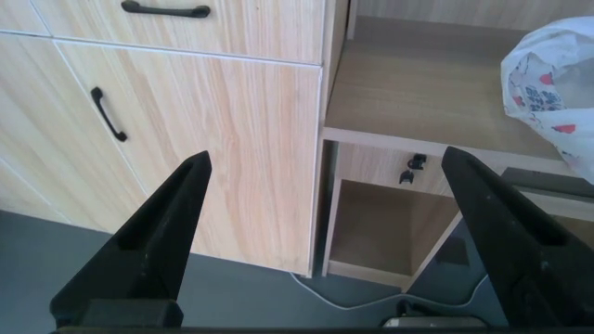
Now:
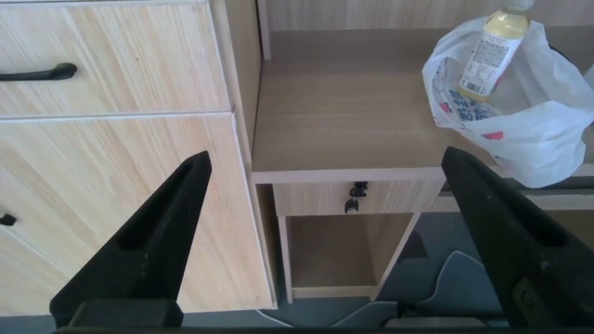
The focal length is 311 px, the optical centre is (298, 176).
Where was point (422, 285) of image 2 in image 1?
[458, 290]
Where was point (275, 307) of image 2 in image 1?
[309, 276]
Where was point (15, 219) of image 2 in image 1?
[126, 137]
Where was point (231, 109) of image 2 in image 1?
[321, 65]
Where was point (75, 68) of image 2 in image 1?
[209, 10]
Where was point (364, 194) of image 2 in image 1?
[421, 167]
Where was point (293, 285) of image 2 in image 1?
[331, 257]
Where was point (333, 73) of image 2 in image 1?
[411, 58]
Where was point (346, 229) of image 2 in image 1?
[391, 219]
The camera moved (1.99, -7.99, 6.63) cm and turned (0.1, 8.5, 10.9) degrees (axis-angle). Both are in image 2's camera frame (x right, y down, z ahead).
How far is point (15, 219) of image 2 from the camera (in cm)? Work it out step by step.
Same point in image 1: (126, 137)
Lens distortion: small
Corrected for the turn = (126, 137) rotated by (-0.1, -8.5, -10.9) degrees = (55, 175)
Parallax in y = 175 - 219 = -44 px
Pixels from centre = 175 - 176 = -1 px
Depth = (focal length * move down - pixels from centre * move ahead) / parallax = (311 * (-7.99) - (-1) * 6.63) / (-44) = (-2484.89 - (-6.63)) / (-44) = -2478.26 / (-44) = 56.3 cm
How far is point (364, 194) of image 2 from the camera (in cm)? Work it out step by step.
Same point in image 1: (421, 167)
Lens distortion: small
Corrected for the turn = (421, 167) rotated by (-0.1, -8.5, -10.9) degrees = (367, 150)
Parallax in y = 150 - 194 = -44 px
Pixels from centre = 150 - 176 = -26 px
Depth = (focal length * move down - pixels from centre * move ahead) / parallax = (311 * (-7.99) - (-26) * 6.63) / (-44) = (-2484.89 - (-172.38)) / (-44) = -2312.51 / (-44) = 52.6 cm
